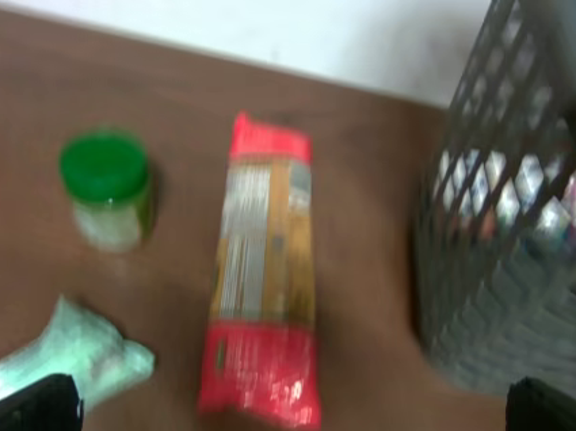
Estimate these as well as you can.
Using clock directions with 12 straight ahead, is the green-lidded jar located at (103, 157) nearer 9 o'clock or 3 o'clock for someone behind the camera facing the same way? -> 9 o'clock
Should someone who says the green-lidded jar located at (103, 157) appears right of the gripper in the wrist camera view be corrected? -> Yes
